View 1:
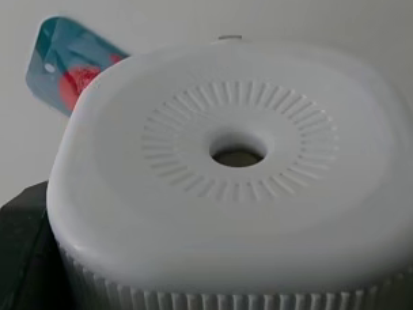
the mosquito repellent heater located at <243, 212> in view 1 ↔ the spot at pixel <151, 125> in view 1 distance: 2.2 cm
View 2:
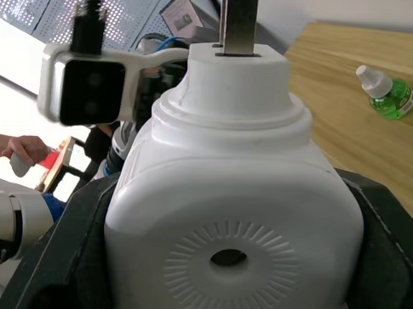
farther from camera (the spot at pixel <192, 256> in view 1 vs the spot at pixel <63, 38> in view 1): the spot at pixel <63, 38> in view 1
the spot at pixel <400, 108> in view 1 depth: 8.4 cm
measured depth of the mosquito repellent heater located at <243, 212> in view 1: 6.9 cm
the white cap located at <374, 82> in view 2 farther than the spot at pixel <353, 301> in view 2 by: 34.0 cm
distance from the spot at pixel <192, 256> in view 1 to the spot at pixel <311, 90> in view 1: 3.8 cm
